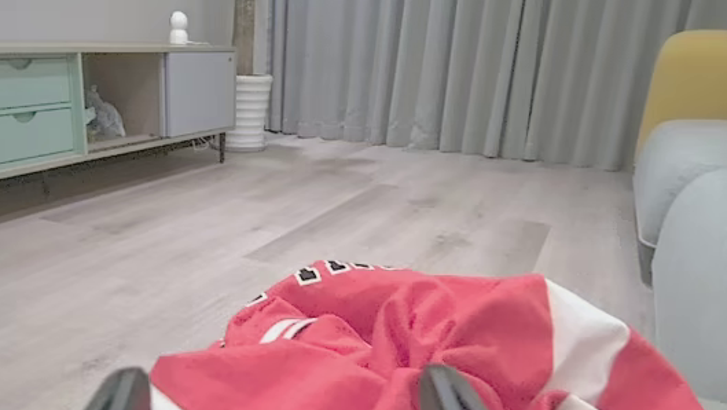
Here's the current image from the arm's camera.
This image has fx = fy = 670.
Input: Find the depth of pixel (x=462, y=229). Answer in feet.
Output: 7
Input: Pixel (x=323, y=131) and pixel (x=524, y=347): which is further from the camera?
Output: pixel (x=323, y=131)
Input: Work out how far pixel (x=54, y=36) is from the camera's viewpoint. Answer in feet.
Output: 8
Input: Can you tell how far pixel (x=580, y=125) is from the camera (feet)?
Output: 12
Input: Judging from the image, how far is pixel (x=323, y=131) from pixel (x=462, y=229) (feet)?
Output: 6
